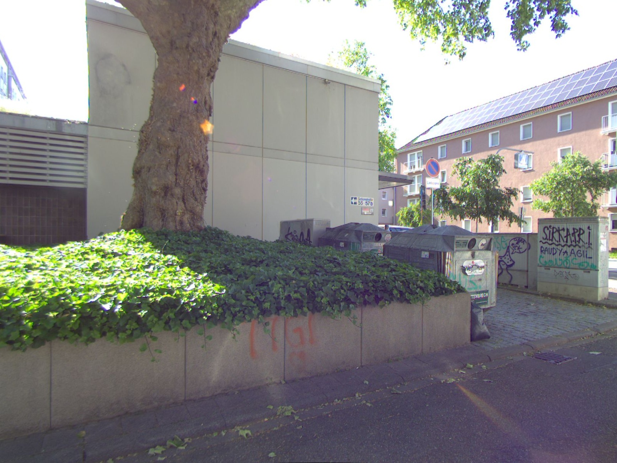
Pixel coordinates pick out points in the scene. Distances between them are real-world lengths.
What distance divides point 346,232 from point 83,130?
7572 mm

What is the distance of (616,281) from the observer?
11.1 m

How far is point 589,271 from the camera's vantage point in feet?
28.2

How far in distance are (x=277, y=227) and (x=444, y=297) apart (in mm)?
6667

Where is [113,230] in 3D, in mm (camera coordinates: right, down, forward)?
(-3253, -14, 6488)

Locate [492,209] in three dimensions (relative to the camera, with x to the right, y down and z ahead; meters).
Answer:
(8.45, -0.95, 17.10)

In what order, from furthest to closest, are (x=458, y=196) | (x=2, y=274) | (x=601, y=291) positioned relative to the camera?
(x=458, y=196) > (x=601, y=291) > (x=2, y=274)

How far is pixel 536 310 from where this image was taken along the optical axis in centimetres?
748

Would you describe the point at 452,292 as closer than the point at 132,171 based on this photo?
Yes

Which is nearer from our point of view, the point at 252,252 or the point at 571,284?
the point at 252,252

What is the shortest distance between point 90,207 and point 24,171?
1.65m

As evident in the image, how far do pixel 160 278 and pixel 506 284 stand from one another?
9465mm

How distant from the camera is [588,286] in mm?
8634

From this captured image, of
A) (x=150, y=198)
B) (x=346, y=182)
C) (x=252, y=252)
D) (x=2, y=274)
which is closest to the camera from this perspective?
(x=2, y=274)

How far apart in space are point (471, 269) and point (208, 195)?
8296mm

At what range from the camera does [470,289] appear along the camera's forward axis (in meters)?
6.25

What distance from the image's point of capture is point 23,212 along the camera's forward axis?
1050 centimetres

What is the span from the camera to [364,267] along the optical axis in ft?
16.1

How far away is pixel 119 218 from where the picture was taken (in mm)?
6825

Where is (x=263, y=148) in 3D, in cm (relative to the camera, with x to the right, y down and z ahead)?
(-149, -268, 1285)

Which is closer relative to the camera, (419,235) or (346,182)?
(419,235)

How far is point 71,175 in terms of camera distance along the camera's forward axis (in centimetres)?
1030

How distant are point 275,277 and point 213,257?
3.76 feet
